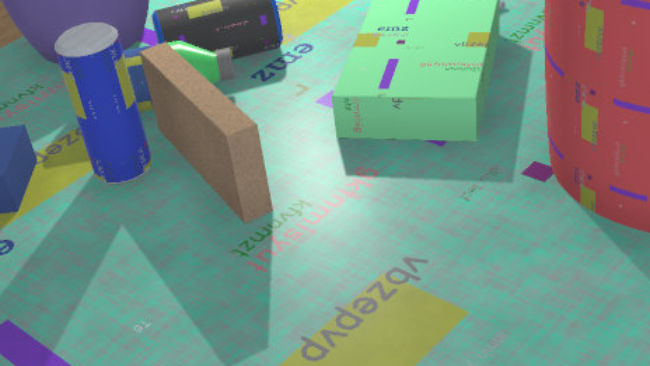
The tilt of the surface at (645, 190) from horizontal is 86 deg.
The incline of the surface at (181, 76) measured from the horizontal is 0 deg.
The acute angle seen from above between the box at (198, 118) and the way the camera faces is 26 deg.
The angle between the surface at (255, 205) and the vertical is 0 deg.
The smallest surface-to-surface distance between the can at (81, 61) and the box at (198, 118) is 2.5 cm.
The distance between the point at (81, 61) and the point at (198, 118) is 10.3 cm.
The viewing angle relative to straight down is 54 deg.
